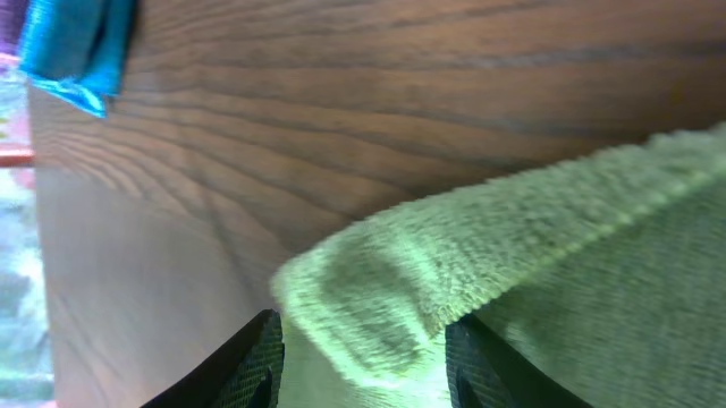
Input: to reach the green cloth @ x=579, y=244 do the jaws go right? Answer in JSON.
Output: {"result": true}
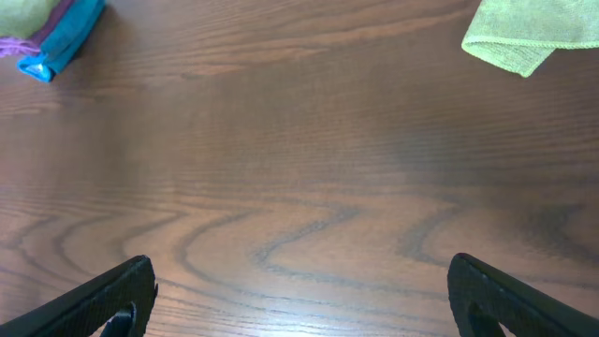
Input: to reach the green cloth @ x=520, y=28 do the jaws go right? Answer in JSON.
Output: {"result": true}
